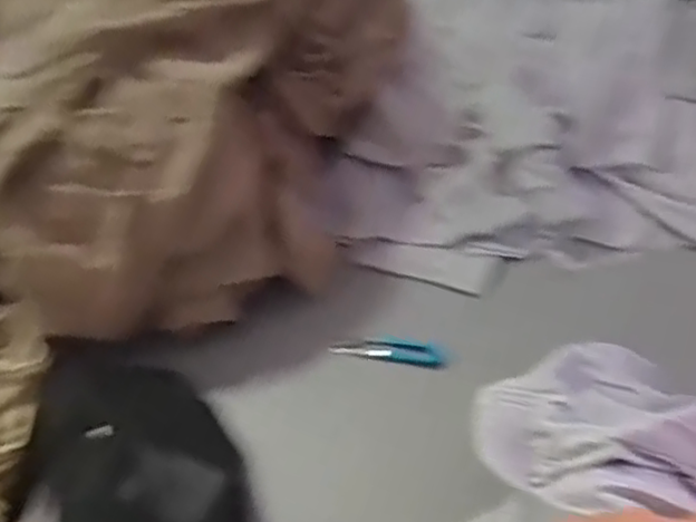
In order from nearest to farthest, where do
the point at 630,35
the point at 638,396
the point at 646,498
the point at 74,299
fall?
the point at 646,498 → the point at 638,396 → the point at 74,299 → the point at 630,35

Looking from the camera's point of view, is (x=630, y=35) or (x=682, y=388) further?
(x=630, y=35)

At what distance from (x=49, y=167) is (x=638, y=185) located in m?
0.530

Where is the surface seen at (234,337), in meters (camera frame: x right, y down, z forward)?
(-0.105, 0.072, 0.717)

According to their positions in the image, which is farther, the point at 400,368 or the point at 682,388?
the point at 400,368

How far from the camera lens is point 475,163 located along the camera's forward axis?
71.8cm

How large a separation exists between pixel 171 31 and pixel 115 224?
169mm

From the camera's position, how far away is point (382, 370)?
2.173ft

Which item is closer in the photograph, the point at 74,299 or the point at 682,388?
the point at 682,388

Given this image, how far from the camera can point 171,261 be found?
66.4 cm

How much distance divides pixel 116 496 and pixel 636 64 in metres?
0.643

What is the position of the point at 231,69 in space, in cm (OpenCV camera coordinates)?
(-9.4, -15.7, 62.5)

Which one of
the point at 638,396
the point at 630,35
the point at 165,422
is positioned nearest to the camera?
the point at 638,396

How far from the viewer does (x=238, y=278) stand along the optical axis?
695 mm

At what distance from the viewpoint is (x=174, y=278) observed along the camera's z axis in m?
0.677

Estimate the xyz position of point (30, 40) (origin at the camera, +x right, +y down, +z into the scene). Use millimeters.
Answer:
(-263, -185, 656)

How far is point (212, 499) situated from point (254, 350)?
16.9 centimetres

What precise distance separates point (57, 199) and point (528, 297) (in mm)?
420

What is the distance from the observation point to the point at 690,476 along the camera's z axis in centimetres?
48.6

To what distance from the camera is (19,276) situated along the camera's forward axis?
0.663 metres

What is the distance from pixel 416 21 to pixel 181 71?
0.882 feet

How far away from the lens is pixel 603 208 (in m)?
0.701

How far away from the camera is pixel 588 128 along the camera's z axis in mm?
731
